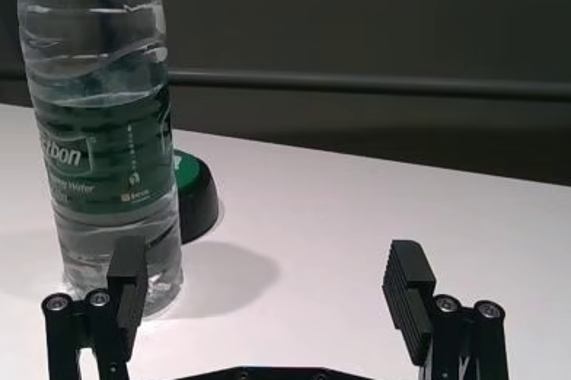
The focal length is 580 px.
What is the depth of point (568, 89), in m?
0.666
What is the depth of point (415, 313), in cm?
14.8
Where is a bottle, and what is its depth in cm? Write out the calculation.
Pixel: (91, 13)
Edge pixels: (28, 77), (164, 64)
Size in the image = sqrt((164 - 28)^2 + (77 - 64)^2) = 137 px
Actual size: about 5.8 cm
Distance from the camera = focal length * actual size / size in the image = 580 * 5.8 / 137 = 24.6 cm
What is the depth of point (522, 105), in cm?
85.7
